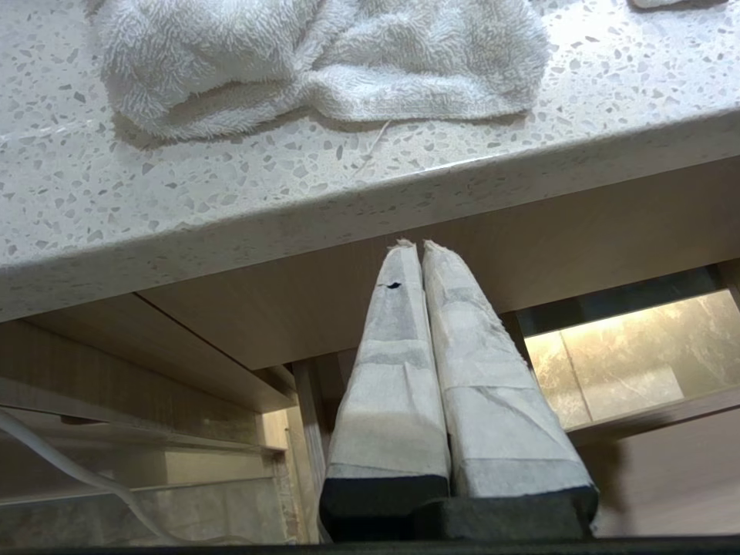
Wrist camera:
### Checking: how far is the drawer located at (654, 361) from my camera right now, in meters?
Roughly 0.981 m

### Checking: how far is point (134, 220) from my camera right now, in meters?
Roughly 0.164 m

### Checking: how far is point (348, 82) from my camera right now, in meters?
Roughly 0.167 m

